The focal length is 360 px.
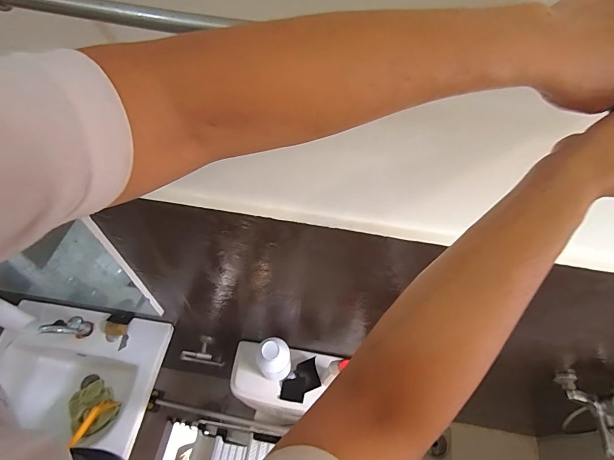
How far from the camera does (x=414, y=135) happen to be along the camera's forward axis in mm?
427

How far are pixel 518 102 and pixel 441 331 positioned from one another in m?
0.27

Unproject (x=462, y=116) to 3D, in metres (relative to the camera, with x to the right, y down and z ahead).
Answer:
(0.172, -0.125, 0.397)

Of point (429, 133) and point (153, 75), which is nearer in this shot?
point (153, 75)

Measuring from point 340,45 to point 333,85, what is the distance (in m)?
0.02

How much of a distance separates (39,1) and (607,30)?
389 mm

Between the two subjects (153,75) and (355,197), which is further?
(355,197)

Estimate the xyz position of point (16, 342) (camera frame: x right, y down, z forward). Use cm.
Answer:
(-80.8, 31.2, 100.4)

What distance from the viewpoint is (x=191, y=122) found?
0.628 feet

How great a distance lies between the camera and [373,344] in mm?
267

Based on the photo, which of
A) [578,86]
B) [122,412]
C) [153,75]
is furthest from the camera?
[122,412]

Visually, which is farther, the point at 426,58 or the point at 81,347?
the point at 81,347

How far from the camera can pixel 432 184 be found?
476 mm

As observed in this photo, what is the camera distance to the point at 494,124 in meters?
0.39

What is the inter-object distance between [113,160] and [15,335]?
1.14m

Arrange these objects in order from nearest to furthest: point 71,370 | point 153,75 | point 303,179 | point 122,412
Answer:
1. point 153,75
2. point 303,179
3. point 122,412
4. point 71,370

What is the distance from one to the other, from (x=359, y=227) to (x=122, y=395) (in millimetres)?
1015

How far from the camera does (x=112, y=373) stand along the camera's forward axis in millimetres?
1152

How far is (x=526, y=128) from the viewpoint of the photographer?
0.38 meters

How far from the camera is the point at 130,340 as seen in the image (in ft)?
3.47

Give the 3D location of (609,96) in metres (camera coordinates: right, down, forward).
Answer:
(0.198, -0.088, 0.236)

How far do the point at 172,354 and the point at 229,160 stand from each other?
1.49 metres

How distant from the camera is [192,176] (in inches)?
21.09
